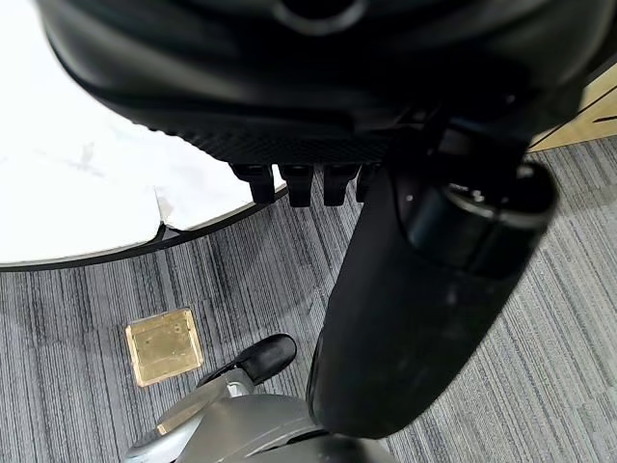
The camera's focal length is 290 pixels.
Prompt: How far away from the viewer does point [74, 292] sit (centimeters)? Return JSON.
Response: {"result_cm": 59.3}

Prompt: From the camera, how far is point [534, 446] (centimeters)? Return JSON.
Response: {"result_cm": 63.9}

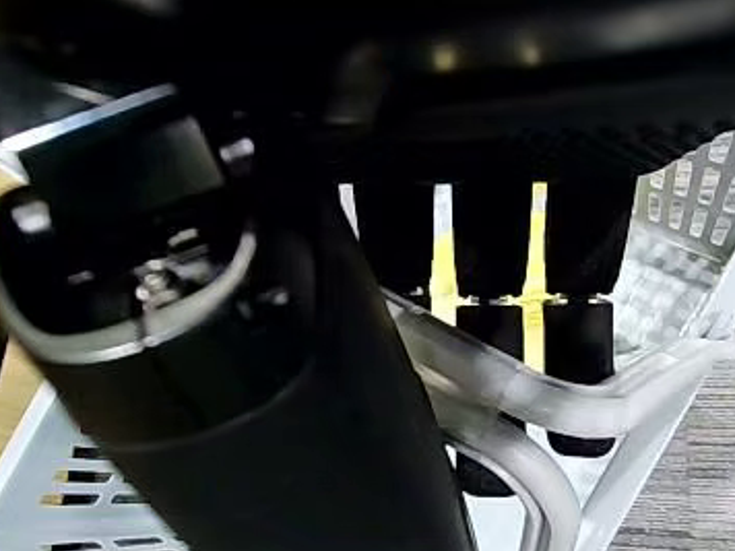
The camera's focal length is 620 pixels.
Prompt: How far away from the viewer does point [707, 44] sit (centimeters)? Return JSON.
Response: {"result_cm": 5.0}

Prompt: From the camera, how far is point [5, 521] (centimeters)? Return JSON.
Response: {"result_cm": 32.8}

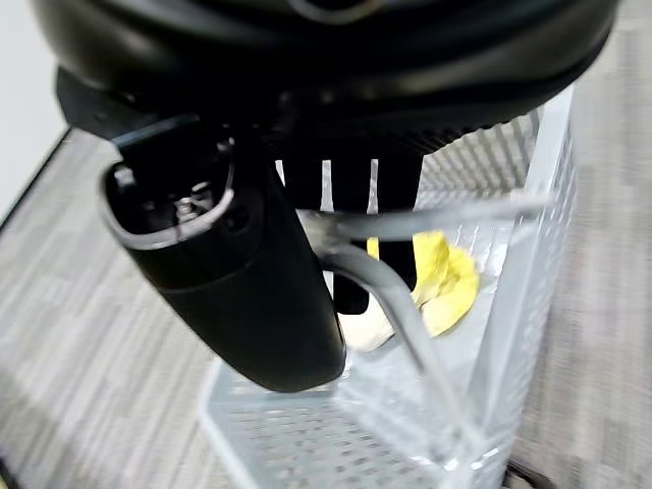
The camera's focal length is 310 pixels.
Prompt: How far away from the viewer does point [110, 374] sit (centimeters)? Return JSON.
Response: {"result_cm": 105.3}

Prompt: From the camera, how far is point [632, 216] (centimeters)? Return JSON.
Response: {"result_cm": 55.8}

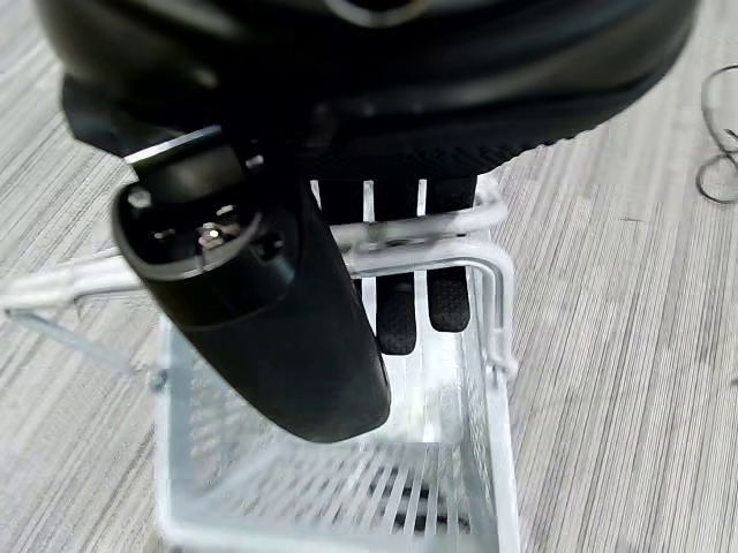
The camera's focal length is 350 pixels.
Prompt: How far away from the viewer does point [65, 446] sit (centimeters)? Return JSON.
Response: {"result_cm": 61.3}

Prompt: From the camera, how far is point [358, 332] (centimeters)? Return JSON.
Response: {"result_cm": 7.9}

